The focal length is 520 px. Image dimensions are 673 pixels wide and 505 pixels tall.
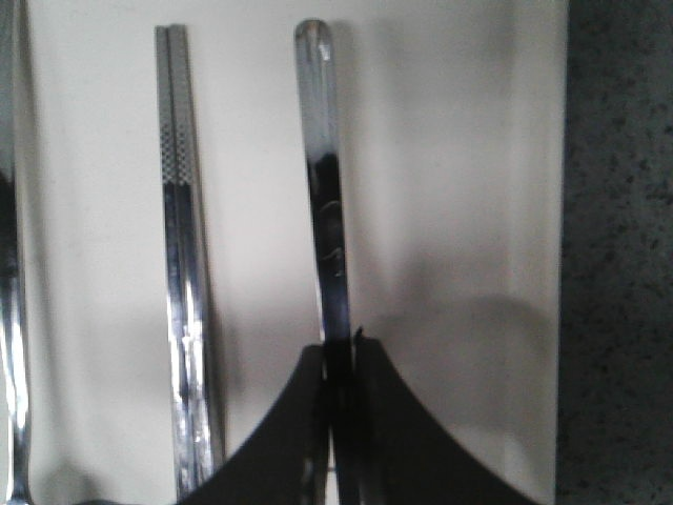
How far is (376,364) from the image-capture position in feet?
0.329

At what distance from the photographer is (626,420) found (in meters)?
0.130

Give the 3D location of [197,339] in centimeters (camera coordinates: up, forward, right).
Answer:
(-2.6, 13.8, -3.6)

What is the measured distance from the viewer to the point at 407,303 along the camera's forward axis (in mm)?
133

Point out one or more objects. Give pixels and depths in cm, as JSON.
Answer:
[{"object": "chopsticks", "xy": [181, 264], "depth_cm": 13.7}, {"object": "spoon handle", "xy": [321, 158], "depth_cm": 11.4}]

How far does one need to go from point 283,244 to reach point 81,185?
0.187 feet

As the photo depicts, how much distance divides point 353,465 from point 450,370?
3.4 cm

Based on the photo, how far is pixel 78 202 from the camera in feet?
0.462

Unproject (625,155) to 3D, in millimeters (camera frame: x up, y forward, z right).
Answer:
(21, 127, 71)

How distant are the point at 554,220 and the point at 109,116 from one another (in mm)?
117

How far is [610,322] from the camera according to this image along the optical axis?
0.129m

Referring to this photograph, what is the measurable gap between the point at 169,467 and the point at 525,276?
107 mm

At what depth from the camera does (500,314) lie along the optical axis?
0.130m

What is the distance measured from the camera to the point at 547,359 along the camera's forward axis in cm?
12.9

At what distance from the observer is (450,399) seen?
13.3 centimetres
